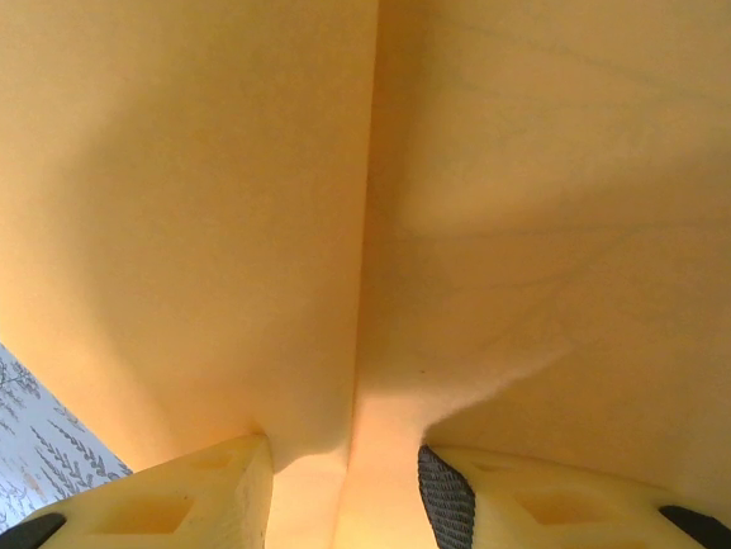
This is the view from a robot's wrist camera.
- Find the distance between the paper located at (200, 190) and the camera. Give it in inches. Answer in a sentence.
- The camera depth at the paper located at (200, 190) is 3.1 inches.
- From the camera, how far is pixel (82, 81), in inches? Answer in a sentence.
- In this image, the depth of pixel (82, 81) is roughly 3.1 inches.
- Would you say pixel (698, 64) is behind pixel (202, 95), depth-wise, from the camera's view?
- No
- Depth of pixel (359, 255) from the viewer, in inches? Tell me briefly.
- The z-distance from the camera to pixel (359, 255) is 3.1 inches.
- Please verify whether the lens is less than 1.8 inches from pixel (25, 110).
- No
- how far away is the paper located at (200, 190) from pixel (82, 81)
Give it in inches. Answer in a sentence.
- The vector from pixel (82, 81) to the paper located at (200, 190) has a length of 1.1 inches.
- From pixel (698, 64), how far is pixel (25, 110), in inches? Tell me briefly.
- The distance from pixel (698, 64) to pixel (25, 110) is 4.0 inches.
- What is the depth value of pixel (260, 211), in inches? Tell me briefly.
- The distance from the camera to pixel (260, 211) is 3.0 inches.
